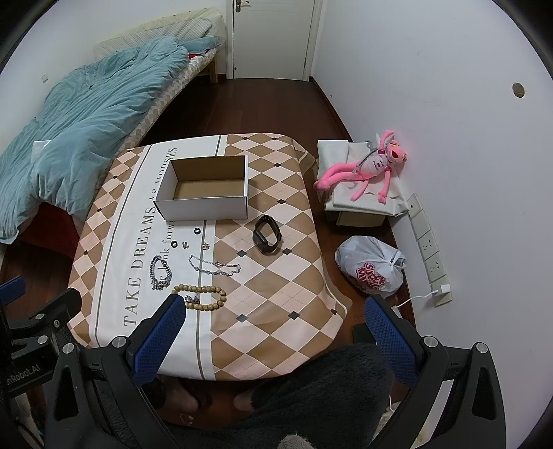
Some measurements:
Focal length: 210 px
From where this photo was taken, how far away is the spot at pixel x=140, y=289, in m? 0.333 m
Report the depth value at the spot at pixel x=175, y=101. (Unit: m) 1.569 m
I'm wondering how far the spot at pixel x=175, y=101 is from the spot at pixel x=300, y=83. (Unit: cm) 136.1 cm
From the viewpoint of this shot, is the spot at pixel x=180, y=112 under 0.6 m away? no
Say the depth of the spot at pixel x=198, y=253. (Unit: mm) 381 mm
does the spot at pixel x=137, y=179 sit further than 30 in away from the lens no
